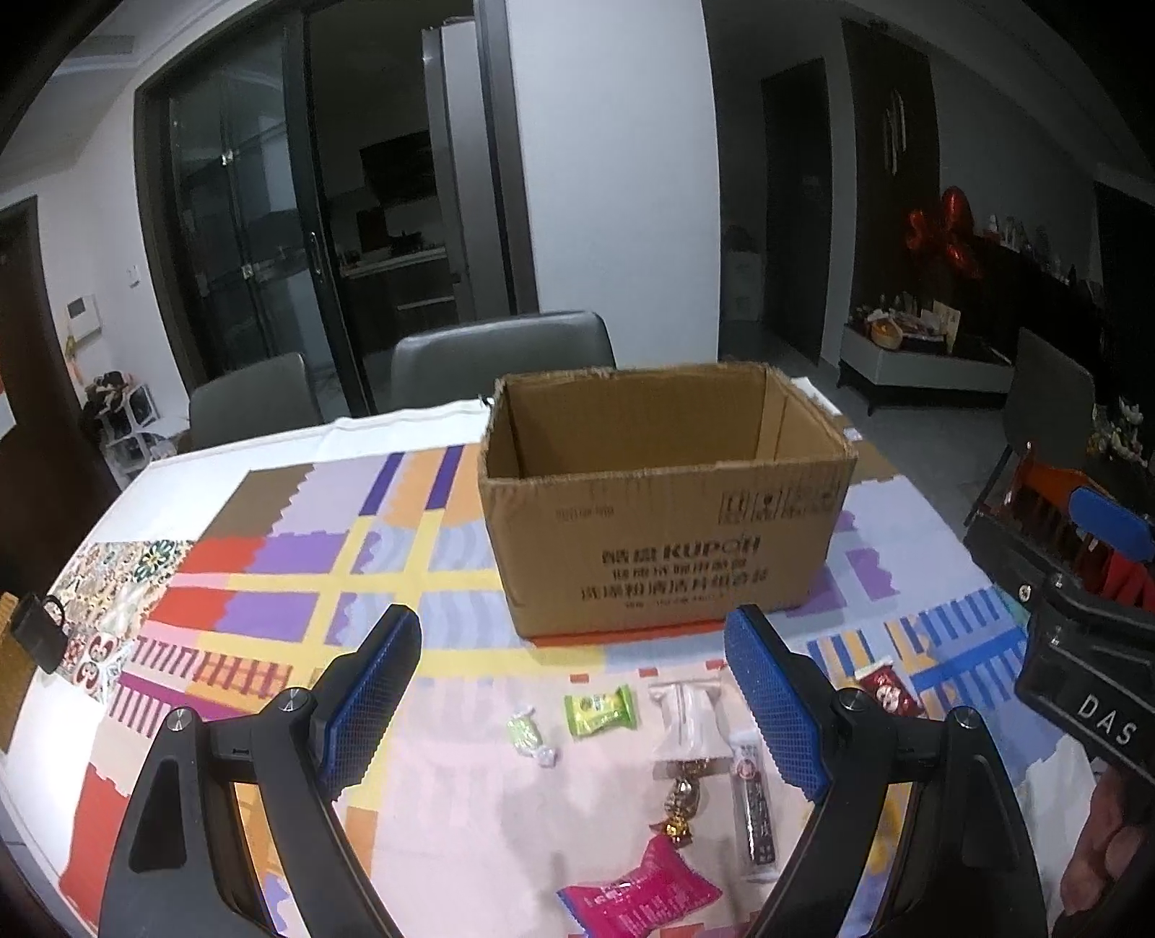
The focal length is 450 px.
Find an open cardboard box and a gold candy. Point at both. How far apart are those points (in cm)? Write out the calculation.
Open cardboard box: pixel (671, 498), depth ≈ 24.3 cm
Gold candy: pixel (680, 807), depth ≈ 20.5 cm
Offset across the image ≈ 18.1 cm
Depth offset = 24.3 - 20.5 = 3.8 cm
Total distance = sqrt(offset across the image^2 + depth offset^2) = sqrt(18.1^2 + 3.8^2) = 18.5 cm
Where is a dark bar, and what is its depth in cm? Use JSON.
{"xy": [752, 801], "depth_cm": 19.8}
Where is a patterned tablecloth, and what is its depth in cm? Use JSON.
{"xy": [274, 577], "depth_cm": 40.2}
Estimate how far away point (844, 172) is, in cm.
163.1
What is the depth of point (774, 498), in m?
0.245
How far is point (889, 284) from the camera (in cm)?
184.8
